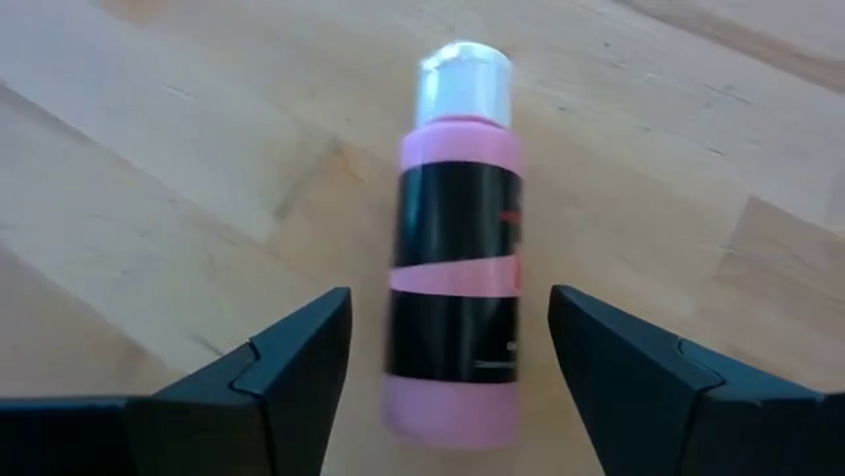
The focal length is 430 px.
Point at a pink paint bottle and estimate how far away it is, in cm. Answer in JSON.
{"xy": [450, 382], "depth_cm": 9.1}
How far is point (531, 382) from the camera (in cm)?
11.9
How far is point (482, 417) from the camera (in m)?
0.090
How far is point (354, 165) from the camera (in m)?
0.140
